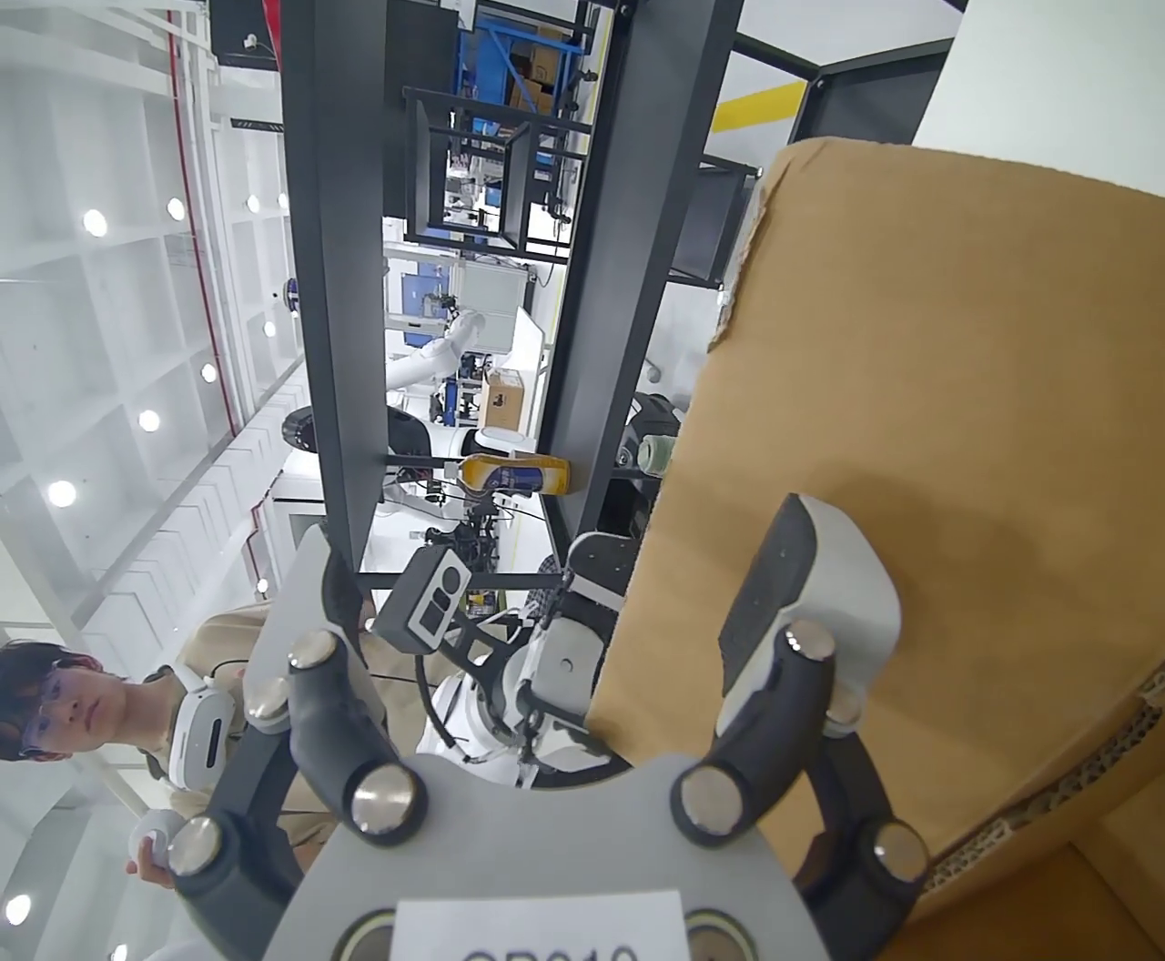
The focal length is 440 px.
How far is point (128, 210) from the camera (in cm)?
320.1
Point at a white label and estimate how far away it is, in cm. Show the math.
Location: (601, 925)
Edge pixels: (394, 925), (684, 925)
Size in the image = 684 − 394 = 290 px
Real size ≈ 3.2 cm
Depth = focal length × real size ÷ size in the image = 440 × 3.2 ÷ 290 = 4.9 cm
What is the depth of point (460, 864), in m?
0.05
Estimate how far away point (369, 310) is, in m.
0.53
